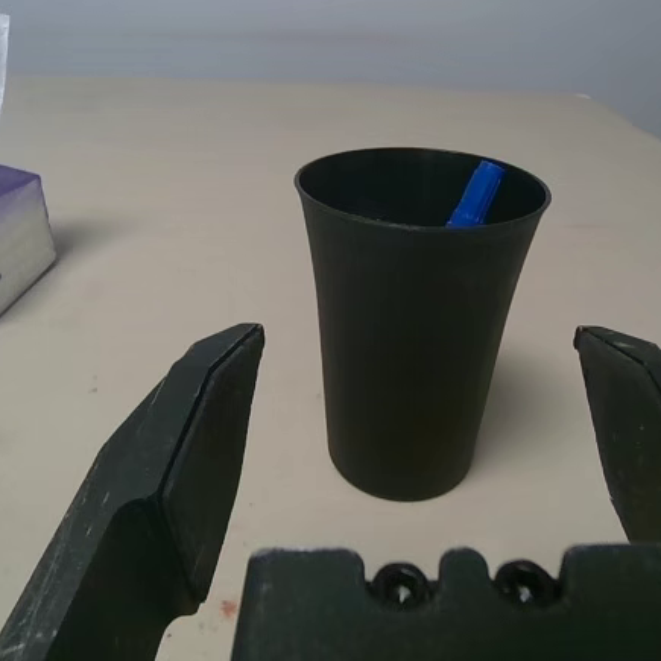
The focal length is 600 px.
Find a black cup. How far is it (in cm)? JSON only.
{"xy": [414, 289], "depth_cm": 17.3}
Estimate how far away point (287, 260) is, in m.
0.405
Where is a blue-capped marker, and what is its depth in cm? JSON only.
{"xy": [471, 211], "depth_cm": 21.2}
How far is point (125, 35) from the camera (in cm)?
117.8
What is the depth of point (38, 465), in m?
0.234
